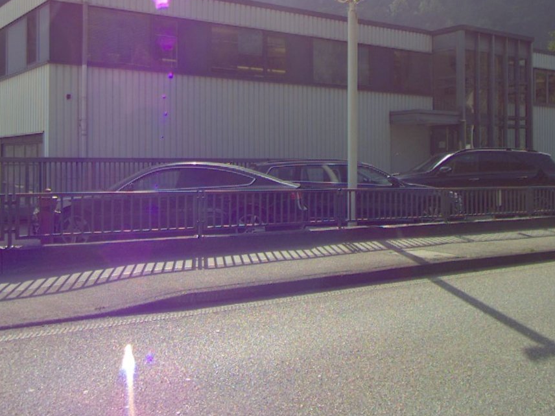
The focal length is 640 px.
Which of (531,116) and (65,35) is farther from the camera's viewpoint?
(531,116)

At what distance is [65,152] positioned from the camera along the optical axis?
1558 centimetres

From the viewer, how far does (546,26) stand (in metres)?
53.6

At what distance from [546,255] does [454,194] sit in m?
2.82

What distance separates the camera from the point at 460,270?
8566 mm

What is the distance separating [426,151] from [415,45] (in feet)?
12.9

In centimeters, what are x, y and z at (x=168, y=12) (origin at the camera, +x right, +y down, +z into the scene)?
(-313, -541, 1785)

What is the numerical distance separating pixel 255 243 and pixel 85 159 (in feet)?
28.6

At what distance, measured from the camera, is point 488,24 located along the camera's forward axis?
25589 mm

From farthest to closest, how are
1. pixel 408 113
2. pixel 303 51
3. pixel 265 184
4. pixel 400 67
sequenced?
pixel 400 67
pixel 408 113
pixel 303 51
pixel 265 184

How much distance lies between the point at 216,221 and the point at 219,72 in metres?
10.9

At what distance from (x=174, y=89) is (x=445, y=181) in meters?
8.72

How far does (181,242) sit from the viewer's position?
849cm

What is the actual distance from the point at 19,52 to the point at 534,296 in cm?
1477

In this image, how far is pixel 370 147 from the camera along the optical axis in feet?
78.0

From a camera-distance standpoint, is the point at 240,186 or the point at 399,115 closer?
the point at 240,186

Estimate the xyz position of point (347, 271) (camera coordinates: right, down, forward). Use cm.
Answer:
(78, 70, 778)

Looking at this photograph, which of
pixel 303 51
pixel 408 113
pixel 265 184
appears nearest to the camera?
pixel 265 184

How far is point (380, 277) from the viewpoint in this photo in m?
7.90

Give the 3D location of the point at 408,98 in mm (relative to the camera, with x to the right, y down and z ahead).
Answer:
(4808, -3991, 24980)

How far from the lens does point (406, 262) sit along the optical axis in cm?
841

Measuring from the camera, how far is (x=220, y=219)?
907 cm

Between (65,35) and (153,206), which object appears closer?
(153,206)
